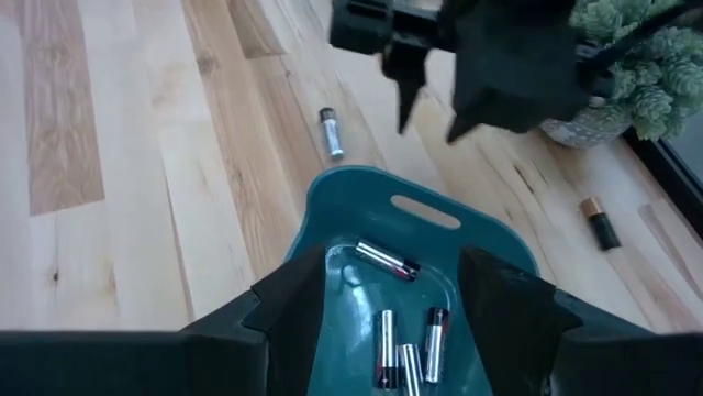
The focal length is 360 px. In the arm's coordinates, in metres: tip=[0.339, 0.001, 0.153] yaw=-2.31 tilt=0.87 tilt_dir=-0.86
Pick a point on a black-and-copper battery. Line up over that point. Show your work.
Black-and-copper battery: pixel (604, 231)
Where the gripper would land: (340, 333)
Error right in the image ≈ 0.235 m
Error up in the image ≈ 0.091 m
Image right, in the arm's axes = (cos(yaw), sin(yaw)) = (cos(-2.31), sin(-2.31)) = (-0.674, -0.739)
Image up, in the arm's axes = (-sin(yaw), cos(yaw)) = (0.739, -0.674)
Move = error right × image right + error up × image up = 0.235 × (-0.674, -0.739) + 0.091 × (0.739, -0.674) = (-0.091, -0.235) m
Target = tip + move = (0.339, 0.001) + (-0.091, -0.235) = (0.248, -0.234) m
Length of the move = √((-0.091)² + (-0.235)²) = 0.252 m
Lined up to begin with (within 0.02 m)? 0.252 ≥ 0.02, so no
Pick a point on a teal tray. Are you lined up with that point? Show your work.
Teal tray: pixel (353, 212)
Where the gripper would land: (340, 333)
Error right in the image ≈ 0.003 m
Error up in the image ≈ 0.074 m
Image right, in the arm's axes = (cos(yaw), sin(yaw)) = (cos(-2.31), sin(-2.31)) = (-0.674, -0.739)
Image up, in the arm's axes = (-sin(yaw), cos(yaw)) = (0.739, -0.674)
Move = error right × image right + error up × image up = 0.003 × (-0.674, -0.739) + 0.074 × (0.739, -0.674) = (0.053, -0.052) m
Target = tip + move = (0.339, 0.001) + (0.053, -0.052) = (0.392, -0.051) m
Length of the move = √(0.053² + (-0.052)²) = 0.074 m
Lined up (within 0.02 m)? 0.074 ≥ 0.02, so no
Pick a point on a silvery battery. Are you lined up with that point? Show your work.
Silvery battery: pixel (327, 117)
Where the gripper would land: (340, 333)
Error right in the image ≈ -0.018 m
Error up in the image ≈ 0.186 m
Image right, in the arm's axes = (cos(yaw), sin(yaw)) = (cos(-2.31), sin(-2.31)) = (-0.674, -0.739)
Image up, in the arm's axes = (-sin(yaw), cos(yaw)) = (0.739, -0.674)
Move = error right × image right + error up × image up = -0.018 × (-0.674, -0.739) + 0.186 × (0.739, -0.674) = (0.150, -0.112) m
Target = tip + move = (0.339, 0.001) + (0.150, -0.112) = (0.489, -0.111) m
Length of the move = √(0.150² + (-0.112)²) = 0.187 m
Lined up (within 0.02 m)? 0.187 ≥ 0.02, so no
